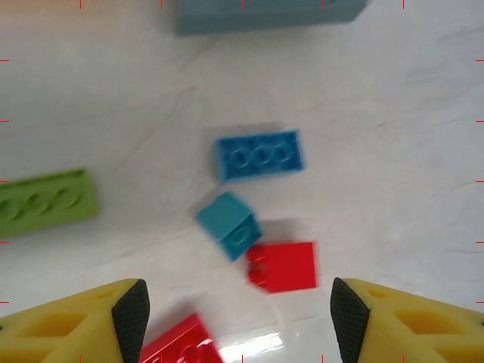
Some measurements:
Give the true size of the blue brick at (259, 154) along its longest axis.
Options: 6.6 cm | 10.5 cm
6.6 cm
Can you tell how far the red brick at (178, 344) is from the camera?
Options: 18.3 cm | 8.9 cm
18.3 cm
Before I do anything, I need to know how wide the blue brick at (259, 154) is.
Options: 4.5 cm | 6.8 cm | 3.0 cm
3.0 cm
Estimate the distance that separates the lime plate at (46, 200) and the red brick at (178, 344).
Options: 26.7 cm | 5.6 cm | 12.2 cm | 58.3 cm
12.2 cm
